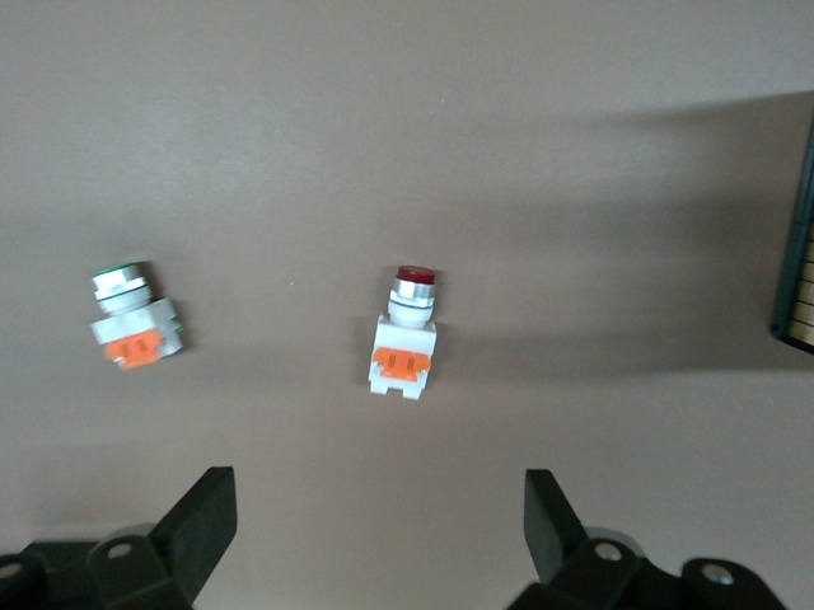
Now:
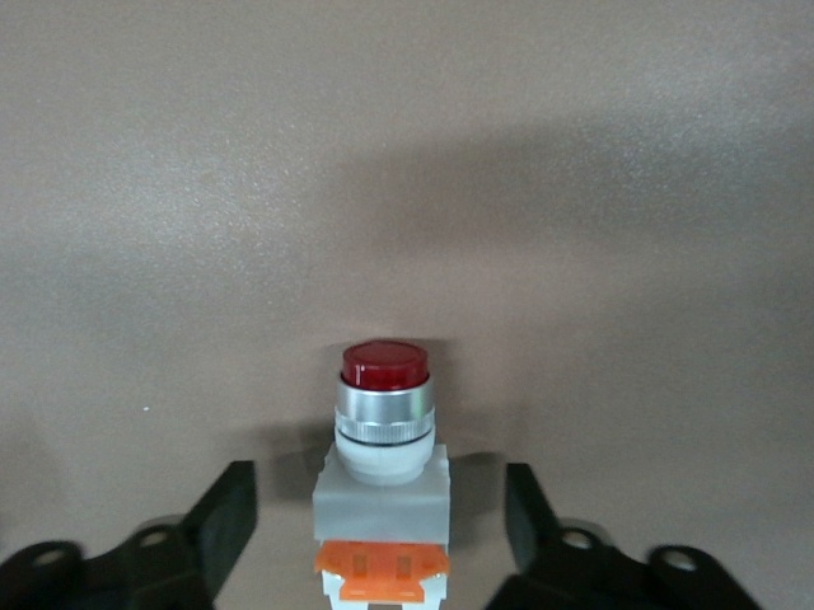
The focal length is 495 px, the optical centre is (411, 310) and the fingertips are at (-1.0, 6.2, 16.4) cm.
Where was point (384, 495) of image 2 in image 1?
[407, 330]
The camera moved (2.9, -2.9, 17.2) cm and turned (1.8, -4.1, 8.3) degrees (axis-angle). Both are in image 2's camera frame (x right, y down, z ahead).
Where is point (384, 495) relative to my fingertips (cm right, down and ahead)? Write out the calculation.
In image 1: (407, 330)
Lens distortion: small
With the camera's turn undone = (407, 330) rotated by (-1.8, 4.1, -8.3) degrees = (446, 343)
Disparity in y = 343 - 495 = -152 px
Pixels from centre = 343 - 310 = 33 px
Depth = (focal length * move down - pixels from centre * move ahead) / disparity = (495 * (-2.9) - 33 * 17.2) / (-152) = (-1435.5 - 567.6) / (-152) = -2003.1 / (-152) = 13.2 cm
Right of the camera = (x - centre x) * depth / focal length = (384 - 411) * 13.2 / 495 = -0.7 cm
Down from the camera = (y - centre y) * depth / focal length = (495 - 310) * 13.2 / 495 = 4.9 cm
From the fingertips = (right, down, depth) - fingertips = (-0.7, 4.9, 13.2) - (-1.0, 6.2, 16.4) = (0.3, -1.3, -3.2) cm
If I closed now, would that point be between the fingertips? maybe
